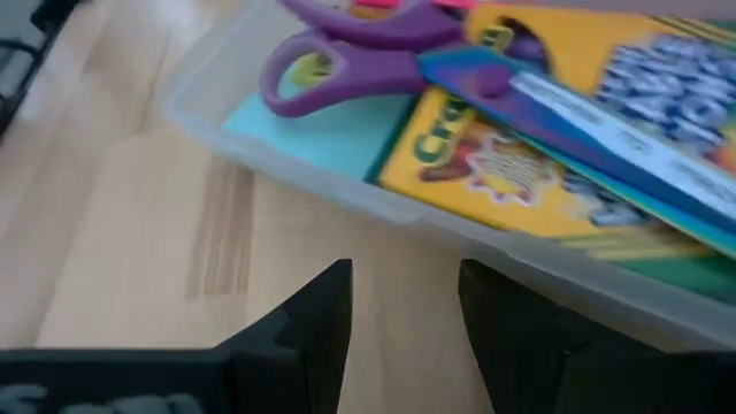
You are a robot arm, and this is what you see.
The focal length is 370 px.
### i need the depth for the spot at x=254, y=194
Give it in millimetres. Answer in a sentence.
The range from the camera to the spot at x=254, y=194 is 160 mm.

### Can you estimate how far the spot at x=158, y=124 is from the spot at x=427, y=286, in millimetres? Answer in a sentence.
The 3D distance between the spot at x=427, y=286 and the spot at x=158, y=124 comes to 175 mm.

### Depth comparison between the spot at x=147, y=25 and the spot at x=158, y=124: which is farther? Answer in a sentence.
Of the spot at x=147, y=25 and the spot at x=158, y=124, the camera is farther from the spot at x=147, y=25.

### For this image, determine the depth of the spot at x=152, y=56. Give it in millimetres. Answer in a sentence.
Along the camera's viewing axis, the spot at x=152, y=56 is 243 mm out.

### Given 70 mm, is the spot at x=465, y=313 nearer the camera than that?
nope

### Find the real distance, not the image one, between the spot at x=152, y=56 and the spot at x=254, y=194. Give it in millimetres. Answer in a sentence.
The spot at x=152, y=56 and the spot at x=254, y=194 are 157 mm apart.

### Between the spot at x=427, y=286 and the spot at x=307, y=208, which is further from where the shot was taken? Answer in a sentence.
Seen from the camera, of the spot at x=307, y=208 and the spot at x=427, y=286 the further one is the spot at x=307, y=208.

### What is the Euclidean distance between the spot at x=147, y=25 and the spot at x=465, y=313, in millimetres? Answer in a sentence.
The vector from the spot at x=147, y=25 to the spot at x=465, y=313 has a length of 298 mm.

